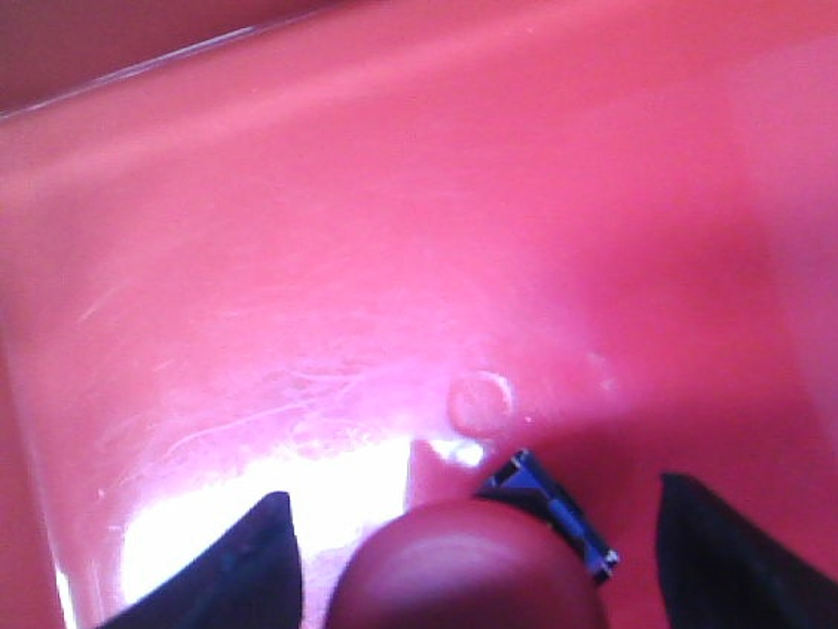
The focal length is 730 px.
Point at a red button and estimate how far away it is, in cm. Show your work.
Position in the image: (468, 602)
Opposite edges: (330, 605), (603, 605)
Size in the image = 603 - 330 = 273 px
Real size ≈ 3.5 cm
Depth = focal length · real size / size in the image = 730 · 3.5 / 273 = 9.4 cm
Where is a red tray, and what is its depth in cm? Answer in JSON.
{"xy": [447, 223], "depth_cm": 17.8}
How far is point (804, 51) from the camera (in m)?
0.172
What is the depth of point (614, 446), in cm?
16.8
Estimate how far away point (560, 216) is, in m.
0.175
